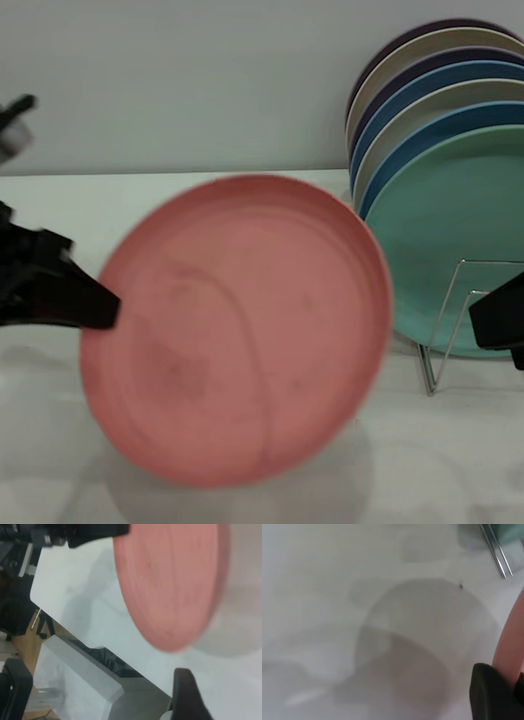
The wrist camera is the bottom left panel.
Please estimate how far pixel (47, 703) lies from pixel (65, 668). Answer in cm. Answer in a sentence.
It comes to 19.4 cm.
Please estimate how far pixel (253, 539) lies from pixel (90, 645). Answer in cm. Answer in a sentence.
It comes to 36.5 cm.
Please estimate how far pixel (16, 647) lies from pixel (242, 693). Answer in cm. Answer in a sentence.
It comes to 329.7 cm.
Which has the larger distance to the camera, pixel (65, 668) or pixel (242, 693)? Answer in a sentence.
Pixel (65, 668) lies farther out.
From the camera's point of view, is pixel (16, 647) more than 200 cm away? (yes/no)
Yes
